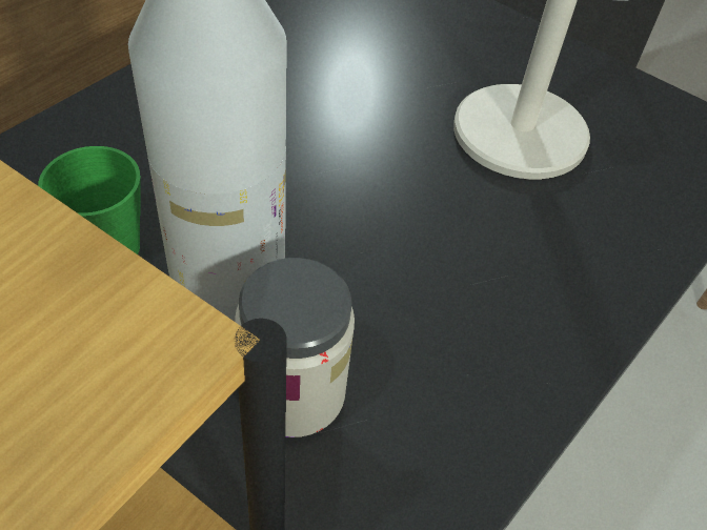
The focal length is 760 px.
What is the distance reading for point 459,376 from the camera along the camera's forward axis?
0.568 meters

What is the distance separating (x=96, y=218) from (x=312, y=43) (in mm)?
375

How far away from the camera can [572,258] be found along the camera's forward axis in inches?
25.65

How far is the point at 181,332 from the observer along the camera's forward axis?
0.276 meters

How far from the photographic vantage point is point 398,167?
0.707 m

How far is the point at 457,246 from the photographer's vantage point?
25.60 inches

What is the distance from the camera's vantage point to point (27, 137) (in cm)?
69.8

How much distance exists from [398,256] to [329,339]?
0.675 ft

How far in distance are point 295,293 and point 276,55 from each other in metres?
0.141

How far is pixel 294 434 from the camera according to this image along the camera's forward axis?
0.517m

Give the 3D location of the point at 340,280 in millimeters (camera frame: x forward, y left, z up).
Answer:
(472, 8, -9)

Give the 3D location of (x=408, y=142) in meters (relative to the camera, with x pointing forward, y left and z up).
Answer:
(0.731, -0.053, 0.117)

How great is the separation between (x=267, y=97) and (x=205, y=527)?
26.3cm

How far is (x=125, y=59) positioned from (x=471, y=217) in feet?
1.957

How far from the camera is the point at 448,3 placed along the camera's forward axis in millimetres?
890

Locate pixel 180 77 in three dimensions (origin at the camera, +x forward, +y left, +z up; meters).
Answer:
(0.393, 0.090, 0.098)

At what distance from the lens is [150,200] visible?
0.659m
